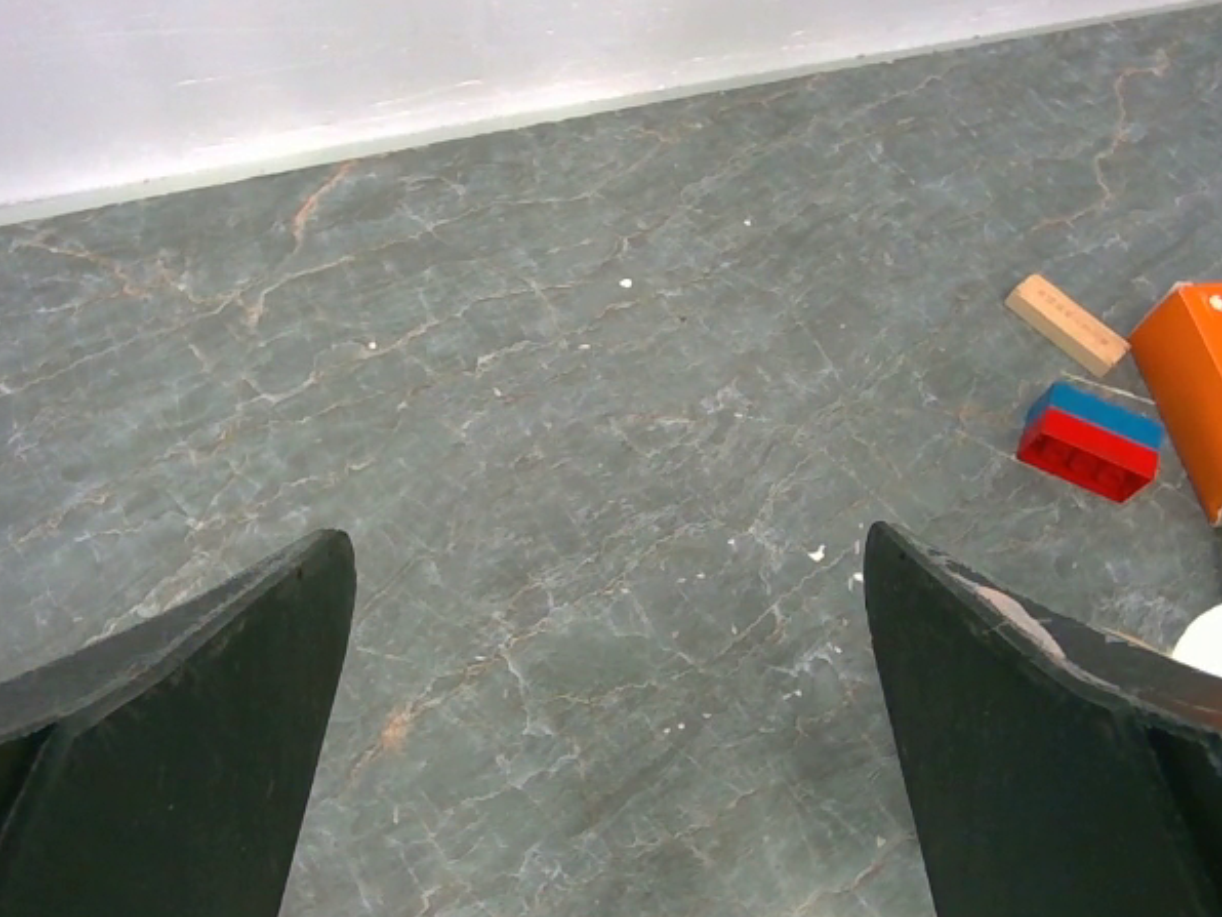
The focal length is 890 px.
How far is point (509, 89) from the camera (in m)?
0.613
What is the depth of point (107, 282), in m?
0.522
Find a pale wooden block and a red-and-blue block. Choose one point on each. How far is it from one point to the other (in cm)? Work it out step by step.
Pale wooden block: pixel (1046, 310), depth ~ 55.1 cm
Red-and-blue block: pixel (1089, 440), depth ~ 48.5 cm
Difference in the image plane ~ 8.1 cm
Depth difference = 55.1 - 48.5 = 6.6 cm
Distance = sqrt(difference in the image plane**2 + depth difference**2) = sqrt(8.1**2 + 6.6**2) = 10.4 cm
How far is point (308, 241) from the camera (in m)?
0.547
